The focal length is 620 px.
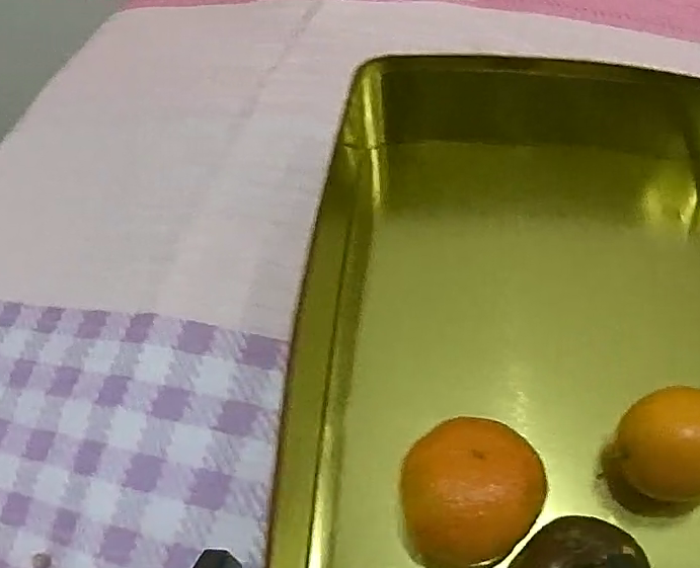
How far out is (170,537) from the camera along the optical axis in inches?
7.23

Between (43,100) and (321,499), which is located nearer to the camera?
(321,499)

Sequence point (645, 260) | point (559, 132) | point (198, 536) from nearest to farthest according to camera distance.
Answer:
point (198, 536) < point (645, 260) < point (559, 132)

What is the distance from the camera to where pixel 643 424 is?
158mm

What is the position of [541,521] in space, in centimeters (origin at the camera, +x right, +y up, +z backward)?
(5.8, -7.1, -17.1)

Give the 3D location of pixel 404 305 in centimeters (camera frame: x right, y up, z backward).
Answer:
(2.0, -0.8, -22.3)

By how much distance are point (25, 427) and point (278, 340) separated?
107 mm

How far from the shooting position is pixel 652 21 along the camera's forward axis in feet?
1.092

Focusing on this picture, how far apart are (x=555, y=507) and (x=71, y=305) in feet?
0.673

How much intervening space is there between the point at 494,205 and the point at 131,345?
15.3cm

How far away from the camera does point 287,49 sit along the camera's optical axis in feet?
1.111

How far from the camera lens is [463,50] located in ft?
1.058

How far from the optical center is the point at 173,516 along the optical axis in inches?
7.39

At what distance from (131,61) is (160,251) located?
0.580ft

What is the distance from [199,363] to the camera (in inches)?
8.65

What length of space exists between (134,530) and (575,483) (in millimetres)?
145

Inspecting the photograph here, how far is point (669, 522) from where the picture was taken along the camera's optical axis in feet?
0.541

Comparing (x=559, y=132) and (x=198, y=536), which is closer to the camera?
(x=198, y=536)

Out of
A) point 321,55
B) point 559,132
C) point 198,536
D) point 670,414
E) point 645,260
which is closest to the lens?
point 670,414

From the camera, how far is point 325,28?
34.8cm

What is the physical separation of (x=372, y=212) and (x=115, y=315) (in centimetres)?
11.1

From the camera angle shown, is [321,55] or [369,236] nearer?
[369,236]

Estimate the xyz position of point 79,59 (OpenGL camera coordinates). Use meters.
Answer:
(-0.184, 0.159, -0.379)
